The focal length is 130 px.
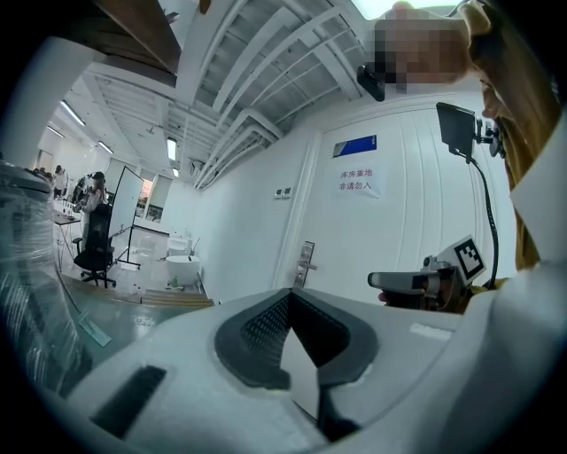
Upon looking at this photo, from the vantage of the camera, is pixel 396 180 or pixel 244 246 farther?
pixel 244 246

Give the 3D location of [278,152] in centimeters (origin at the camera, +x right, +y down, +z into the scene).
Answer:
(-8.6, -81.5, 136.3)

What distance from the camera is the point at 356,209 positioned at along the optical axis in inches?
25.64

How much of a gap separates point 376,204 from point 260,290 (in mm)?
1000

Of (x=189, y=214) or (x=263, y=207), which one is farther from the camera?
(x=189, y=214)

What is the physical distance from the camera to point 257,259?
1.137 meters

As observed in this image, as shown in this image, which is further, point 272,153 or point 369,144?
point 272,153

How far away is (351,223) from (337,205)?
141mm

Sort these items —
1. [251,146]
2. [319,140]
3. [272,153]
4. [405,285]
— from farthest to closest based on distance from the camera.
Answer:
[251,146], [272,153], [319,140], [405,285]

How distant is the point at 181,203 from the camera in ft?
12.629

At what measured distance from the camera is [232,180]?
225.1 centimetres

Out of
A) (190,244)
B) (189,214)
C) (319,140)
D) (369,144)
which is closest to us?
(369,144)

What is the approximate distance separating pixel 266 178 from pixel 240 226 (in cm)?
62.7

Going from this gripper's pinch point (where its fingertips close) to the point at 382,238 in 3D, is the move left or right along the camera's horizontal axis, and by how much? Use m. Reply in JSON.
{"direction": "right", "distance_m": 0.428}

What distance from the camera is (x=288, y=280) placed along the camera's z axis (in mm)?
842

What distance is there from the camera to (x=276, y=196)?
1164 millimetres

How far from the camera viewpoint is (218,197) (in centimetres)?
266.6

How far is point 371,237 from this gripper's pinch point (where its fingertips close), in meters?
0.606

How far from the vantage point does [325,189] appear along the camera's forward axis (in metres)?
0.826

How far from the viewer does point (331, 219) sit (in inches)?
29.41

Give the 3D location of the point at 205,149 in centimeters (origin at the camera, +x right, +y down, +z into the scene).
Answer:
(-172.6, -164.8, 239.4)

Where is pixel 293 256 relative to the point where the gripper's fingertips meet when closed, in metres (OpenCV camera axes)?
(0.040, 0.149, 0.760)

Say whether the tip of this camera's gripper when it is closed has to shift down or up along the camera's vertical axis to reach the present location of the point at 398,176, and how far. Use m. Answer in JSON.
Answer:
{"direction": "up", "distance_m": 0.300}

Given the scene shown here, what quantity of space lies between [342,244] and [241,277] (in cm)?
103.6

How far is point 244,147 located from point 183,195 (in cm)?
346.4

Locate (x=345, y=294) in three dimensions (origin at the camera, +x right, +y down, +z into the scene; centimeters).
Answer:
(29.0, 33.5, 58.0)

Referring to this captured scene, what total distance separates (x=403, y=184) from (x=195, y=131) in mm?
2962
